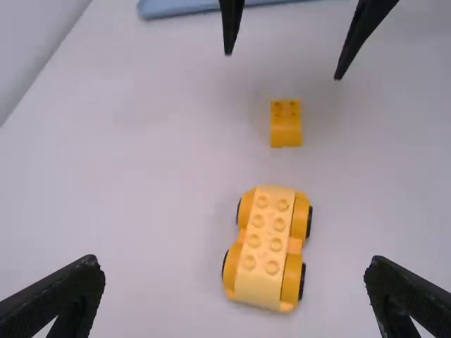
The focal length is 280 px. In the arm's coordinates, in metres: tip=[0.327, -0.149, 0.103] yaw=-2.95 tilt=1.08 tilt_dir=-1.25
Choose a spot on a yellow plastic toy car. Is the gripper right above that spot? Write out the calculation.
Yellow plastic toy car: at (263, 267)
Going straight down, the gripper lands at: (277, 319)
Offset right in the picture ≈ -0.002 m
Offset up in the picture ≈ 0.028 m
Picture right, in the arm's axes = (cos(yaw), sin(yaw)) = (cos(-2.95), sin(-2.95)) = (-0.982, -0.190)
Picture up, in the arm's axes = (-sin(yaw), cos(yaw)) = (0.190, -0.982)
Move = offset right * picture right + offset up * picture up = -0.002 * (-0.982, -0.190) + 0.028 * (0.190, -0.982) = (0.007, -0.027) m
Target = tip + move = (0.327, -0.149) + (0.007, -0.027) = (0.334, -0.176) m
Length of the move = sqrt(0.007^2 + (-0.027)^2) = 0.028 m
Lined up (within 0.02 m)? 0.028 >= 0.02, so no
